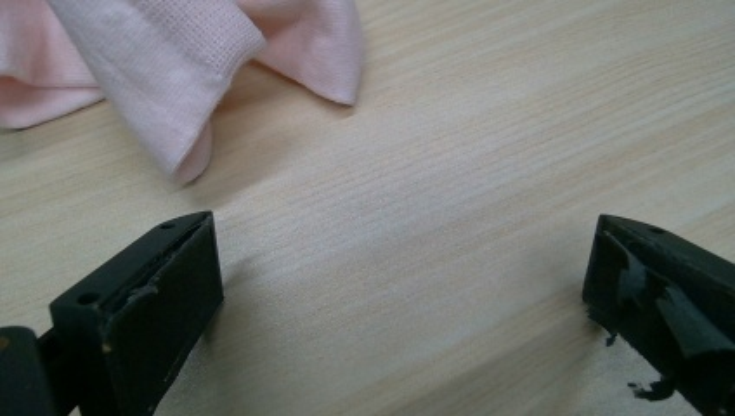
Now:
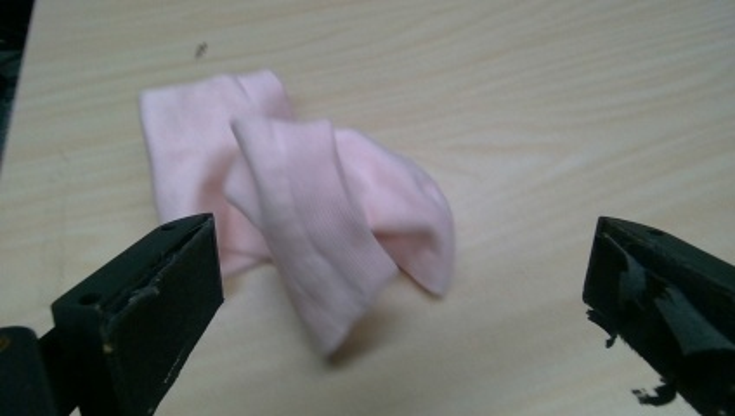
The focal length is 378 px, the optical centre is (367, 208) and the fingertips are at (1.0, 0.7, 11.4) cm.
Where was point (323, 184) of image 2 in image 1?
out of view
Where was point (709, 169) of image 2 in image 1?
out of view
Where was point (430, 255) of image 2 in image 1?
[326, 42]
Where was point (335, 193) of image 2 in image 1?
out of view
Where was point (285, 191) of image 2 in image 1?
out of view
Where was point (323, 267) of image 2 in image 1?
[136, 25]
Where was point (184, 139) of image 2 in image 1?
out of view
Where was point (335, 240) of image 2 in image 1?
out of view
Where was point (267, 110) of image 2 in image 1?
out of view
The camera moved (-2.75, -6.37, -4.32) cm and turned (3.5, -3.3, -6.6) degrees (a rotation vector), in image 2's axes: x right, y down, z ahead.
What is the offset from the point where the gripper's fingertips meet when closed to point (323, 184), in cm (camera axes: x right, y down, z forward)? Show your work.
Same point in image 1: out of view, so can't triangulate
Estimated depth ≈ 13.3 cm
Right of the camera = (x − centre x) × depth / focal length = (323 − 367) × 13.3 / 378 = -1.5 cm
Down from the camera = (y − centre y) × depth / focal length = (184 − 208) × 13.3 / 378 = -0.8 cm
From the fingertips = (right, down, depth) − fingertips = (-1.5, -0.8, 13.3) − (1.0, 0.7, 11.4) = (-2.5, -1.5, 1.9) cm
Between the fingers? no
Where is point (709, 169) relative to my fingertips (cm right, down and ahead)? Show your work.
Same point in image 1: out of view, so can't triangulate
Estimated depth ≈ 20.3 cm
Right of the camera ≈ 18.6 cm
Down from the camera ≈ -2.1 cm
From the fingertips = (right, down, depth) − fingertips = (18.6, -2.1, 20.3) − (1.0, 0.7, 11.4) = (17.6, -2.8, 8.9) cm
Between the fingers? no
